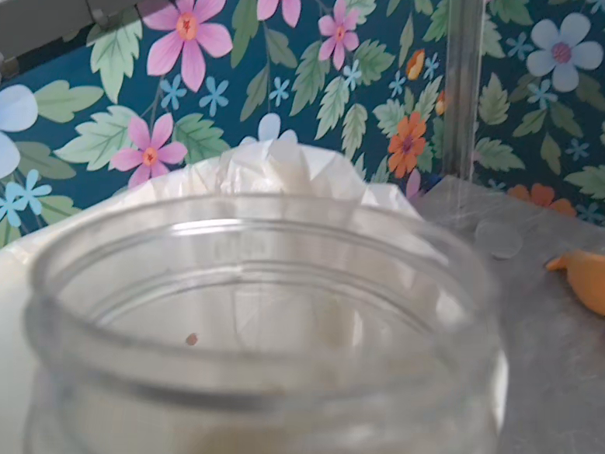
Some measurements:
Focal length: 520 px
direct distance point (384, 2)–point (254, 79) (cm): 20
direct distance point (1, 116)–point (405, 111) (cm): 51
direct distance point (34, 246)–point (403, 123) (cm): 54
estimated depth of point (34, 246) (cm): 30
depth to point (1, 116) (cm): 38
